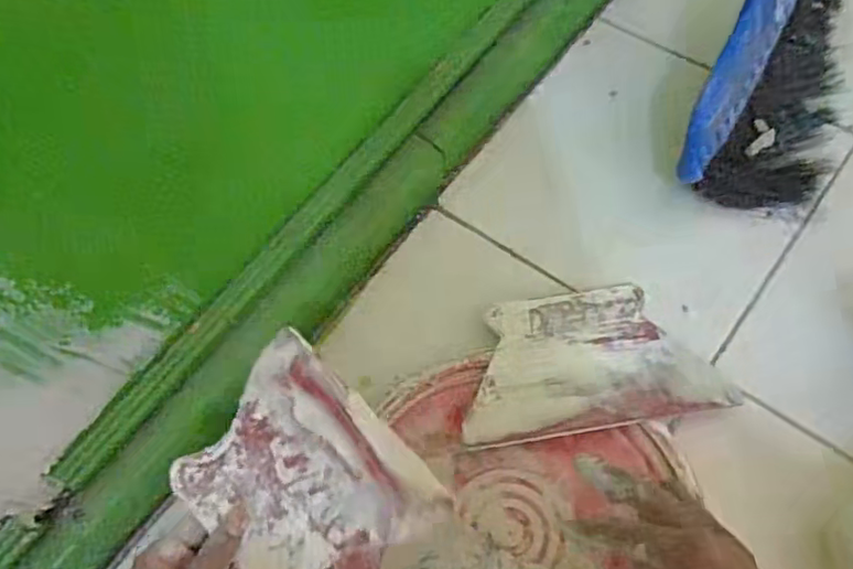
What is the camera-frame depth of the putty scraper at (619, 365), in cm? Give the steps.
Edge pixels: (462, 435), (740, 390)
Physical span parallel to the image plane: about 23.8 cm
Apparent span = sqrt((740 - 462)^2 + (435 - 390)^2) = 282 px
Focal length: about 660 px
Depth = focal length * physical span / apparent span = 660 * 23.8 / 282 = 55.7 cm
